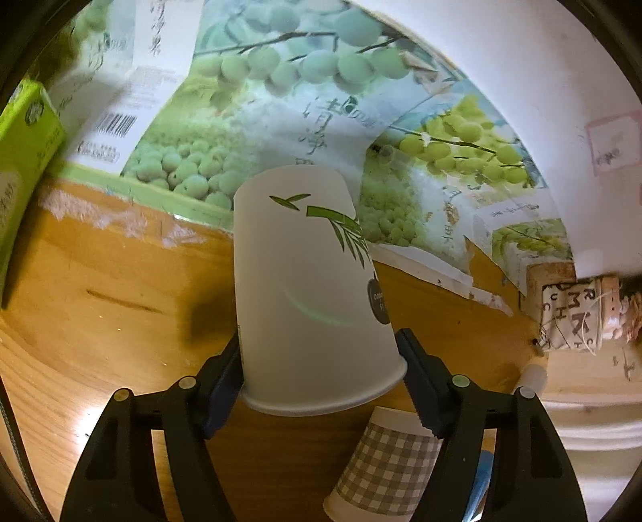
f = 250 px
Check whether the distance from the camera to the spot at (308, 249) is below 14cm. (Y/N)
Y

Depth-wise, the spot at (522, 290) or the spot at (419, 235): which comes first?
The spot at (419, 235)

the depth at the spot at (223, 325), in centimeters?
12.0cm

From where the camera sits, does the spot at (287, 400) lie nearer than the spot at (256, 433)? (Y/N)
Y

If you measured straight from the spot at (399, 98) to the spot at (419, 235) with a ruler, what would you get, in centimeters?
11.0cm

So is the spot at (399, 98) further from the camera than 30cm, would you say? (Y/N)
N

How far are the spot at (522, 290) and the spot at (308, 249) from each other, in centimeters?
40.6cm

